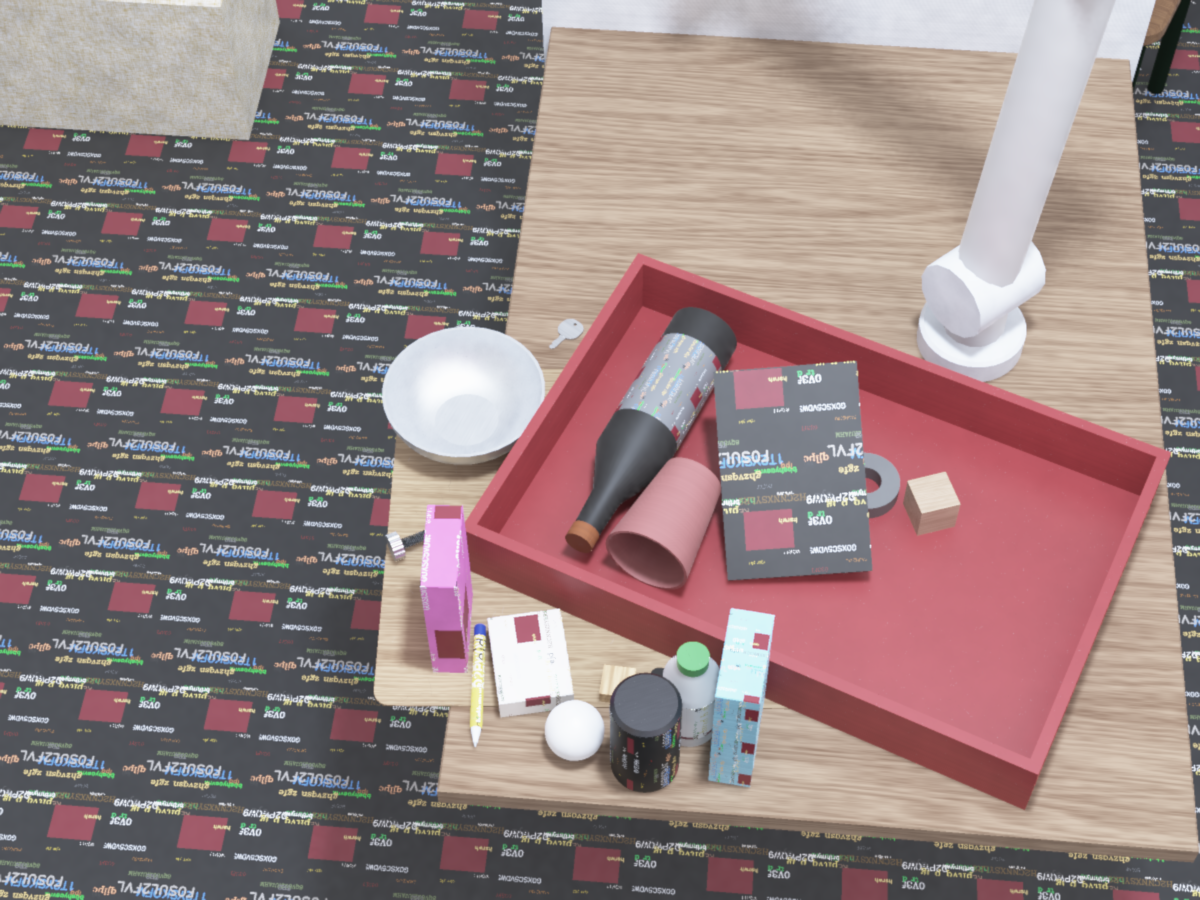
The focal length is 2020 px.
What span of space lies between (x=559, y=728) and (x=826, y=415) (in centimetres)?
42.2

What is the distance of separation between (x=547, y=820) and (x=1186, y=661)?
91.6 cm

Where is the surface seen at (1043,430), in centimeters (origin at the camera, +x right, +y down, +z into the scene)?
(45.9, -2.0, 208.7)

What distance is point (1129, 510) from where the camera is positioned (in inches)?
82.05

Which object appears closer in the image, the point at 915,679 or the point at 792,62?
the point at 915,679

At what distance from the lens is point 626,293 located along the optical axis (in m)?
2.172

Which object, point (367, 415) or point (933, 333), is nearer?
point (933, 333)

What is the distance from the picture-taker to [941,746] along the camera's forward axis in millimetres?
1876

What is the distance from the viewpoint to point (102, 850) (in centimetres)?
265.1

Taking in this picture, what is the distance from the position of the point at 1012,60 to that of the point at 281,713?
1.296 meters

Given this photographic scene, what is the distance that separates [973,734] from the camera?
1.937 m

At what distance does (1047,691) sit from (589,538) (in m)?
0.472

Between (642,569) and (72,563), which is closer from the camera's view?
(642,569)

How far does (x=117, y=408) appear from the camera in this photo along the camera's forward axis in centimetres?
306.9

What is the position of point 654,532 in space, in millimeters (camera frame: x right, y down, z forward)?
(53, 81, 1968)

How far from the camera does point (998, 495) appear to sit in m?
2.096

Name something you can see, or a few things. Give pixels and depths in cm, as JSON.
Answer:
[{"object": "box", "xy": [530, 662], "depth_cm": 195.7}, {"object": "cup", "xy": [666, 525], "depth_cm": 197.6}]

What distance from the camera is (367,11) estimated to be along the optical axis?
3571mm
